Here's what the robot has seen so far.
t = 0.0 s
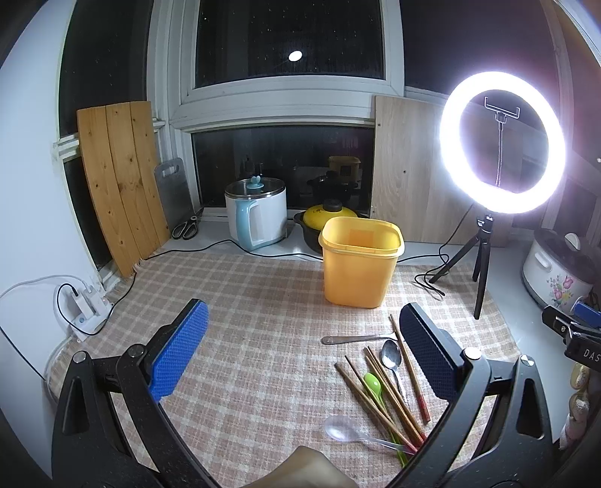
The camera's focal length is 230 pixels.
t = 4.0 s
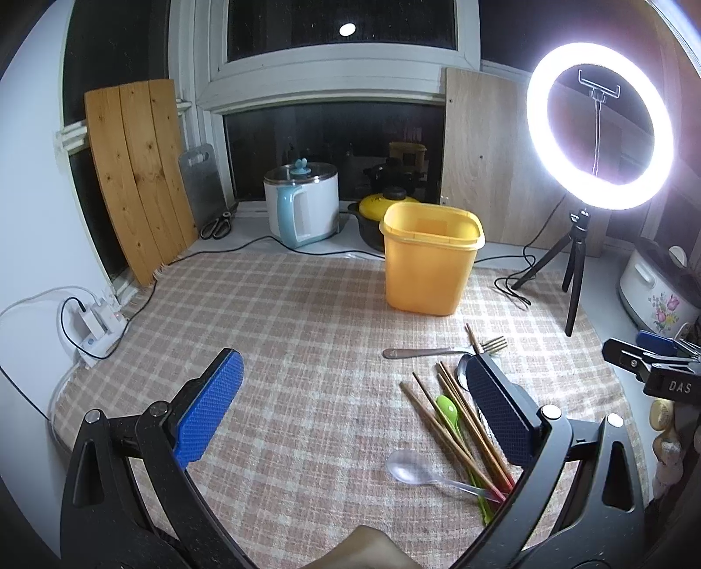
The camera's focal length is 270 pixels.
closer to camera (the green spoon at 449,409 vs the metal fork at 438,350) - the green spoon
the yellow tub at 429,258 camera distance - 34.1 centimetres
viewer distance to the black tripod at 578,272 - 32.7 centimetres
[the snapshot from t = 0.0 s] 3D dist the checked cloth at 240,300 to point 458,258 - 46.3 centimetres
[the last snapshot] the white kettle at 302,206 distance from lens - 53.0 centimetres
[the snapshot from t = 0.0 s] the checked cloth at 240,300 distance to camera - 43.9 centimetres
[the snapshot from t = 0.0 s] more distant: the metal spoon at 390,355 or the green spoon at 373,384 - the metal spoon
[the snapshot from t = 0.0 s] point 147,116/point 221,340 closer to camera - point 221,340
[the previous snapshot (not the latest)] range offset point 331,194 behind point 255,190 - 15.5 centimetres
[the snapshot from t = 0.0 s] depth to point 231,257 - 57.2 centimetres
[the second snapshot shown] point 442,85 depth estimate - 46.8 centimetres
